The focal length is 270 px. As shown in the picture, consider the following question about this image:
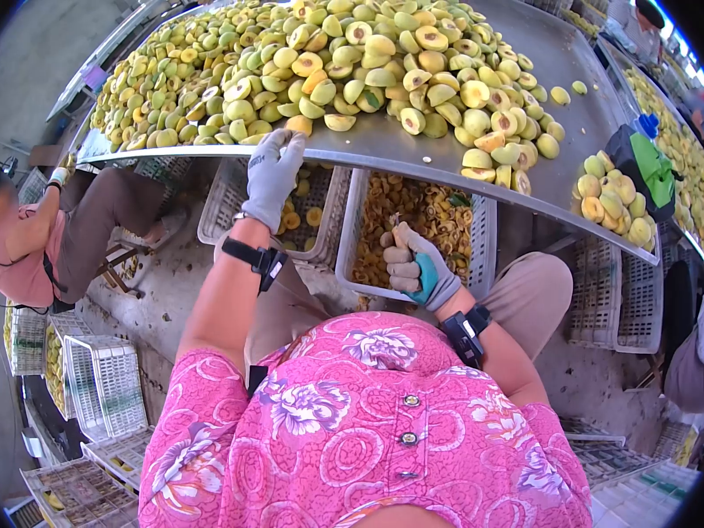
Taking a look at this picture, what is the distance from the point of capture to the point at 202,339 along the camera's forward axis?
298 mm

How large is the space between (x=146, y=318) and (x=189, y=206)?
55.7cm

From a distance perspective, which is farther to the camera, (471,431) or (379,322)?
(379,322)

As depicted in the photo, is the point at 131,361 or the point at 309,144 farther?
the point at 131,361

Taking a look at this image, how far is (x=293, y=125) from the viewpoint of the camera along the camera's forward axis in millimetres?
508

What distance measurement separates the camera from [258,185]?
358 millimetres

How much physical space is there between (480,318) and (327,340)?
22.0 cm

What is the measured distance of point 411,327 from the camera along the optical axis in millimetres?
345

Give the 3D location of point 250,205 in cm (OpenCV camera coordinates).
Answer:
(-14.1, -8.2, 35.1)

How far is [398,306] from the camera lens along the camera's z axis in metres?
0.857

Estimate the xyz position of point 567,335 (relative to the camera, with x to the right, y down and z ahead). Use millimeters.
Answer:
(851, 273, 784)

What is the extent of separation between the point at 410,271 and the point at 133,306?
4.152ft

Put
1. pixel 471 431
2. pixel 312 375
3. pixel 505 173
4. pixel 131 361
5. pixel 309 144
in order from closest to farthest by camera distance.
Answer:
pixel 471 431 → pixel 312 375 → pixel 505 173 → pixel 309 144 → pixel 131 361

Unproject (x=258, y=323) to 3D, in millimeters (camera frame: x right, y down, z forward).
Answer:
(-168, 107, 459)

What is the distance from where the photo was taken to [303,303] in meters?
0.496

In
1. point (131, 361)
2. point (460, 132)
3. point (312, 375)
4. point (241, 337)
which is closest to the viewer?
point (312, 375)

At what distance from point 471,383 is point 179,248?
3.863 ft

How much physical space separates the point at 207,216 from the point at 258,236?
44.7 centimetres

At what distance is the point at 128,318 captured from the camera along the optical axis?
3.153 feet

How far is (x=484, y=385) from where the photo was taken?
241mm

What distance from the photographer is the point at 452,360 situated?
0.315 metres

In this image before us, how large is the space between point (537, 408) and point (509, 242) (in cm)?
75.2

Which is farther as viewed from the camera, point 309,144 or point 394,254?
point 309,144
